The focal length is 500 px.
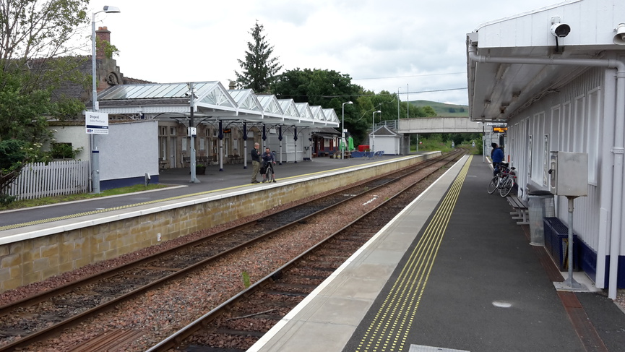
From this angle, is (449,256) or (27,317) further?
(449,256)

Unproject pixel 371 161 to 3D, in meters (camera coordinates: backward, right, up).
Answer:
(-45.38, 5.32, 1.31)

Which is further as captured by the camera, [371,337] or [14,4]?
[14,4]

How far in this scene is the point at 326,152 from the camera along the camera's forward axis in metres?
60.1

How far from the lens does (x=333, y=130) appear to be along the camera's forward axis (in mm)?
59656

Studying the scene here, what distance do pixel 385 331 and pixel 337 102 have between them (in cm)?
6236

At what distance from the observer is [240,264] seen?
366 inches

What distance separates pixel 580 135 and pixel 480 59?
2.25m

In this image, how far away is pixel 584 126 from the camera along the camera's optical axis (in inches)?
305

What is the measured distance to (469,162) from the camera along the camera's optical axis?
163 feet

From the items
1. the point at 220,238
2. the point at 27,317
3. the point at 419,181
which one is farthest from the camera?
the point at 419,181

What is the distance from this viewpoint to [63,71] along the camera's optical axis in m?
20.5

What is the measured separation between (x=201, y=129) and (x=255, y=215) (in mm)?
18897

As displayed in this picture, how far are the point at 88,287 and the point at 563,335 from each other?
671 centimetres

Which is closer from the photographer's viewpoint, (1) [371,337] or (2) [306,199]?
(1) [371,337]

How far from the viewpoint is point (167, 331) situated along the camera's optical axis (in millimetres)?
5918

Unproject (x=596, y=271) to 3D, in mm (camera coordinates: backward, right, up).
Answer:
(-6688, 3802, -1277)

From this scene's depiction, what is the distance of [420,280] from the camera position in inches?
287

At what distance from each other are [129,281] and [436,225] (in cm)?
725

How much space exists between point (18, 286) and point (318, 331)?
5289 millimetres

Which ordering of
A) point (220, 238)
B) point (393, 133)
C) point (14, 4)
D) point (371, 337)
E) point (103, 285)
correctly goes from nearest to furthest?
point (371, 337)
point (103, 285)
point (220, 238)
point (14, 4)
point (393, 133)

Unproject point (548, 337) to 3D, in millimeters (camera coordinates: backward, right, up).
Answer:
(-5164, 2443, -1666)

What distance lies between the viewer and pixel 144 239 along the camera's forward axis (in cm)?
1090
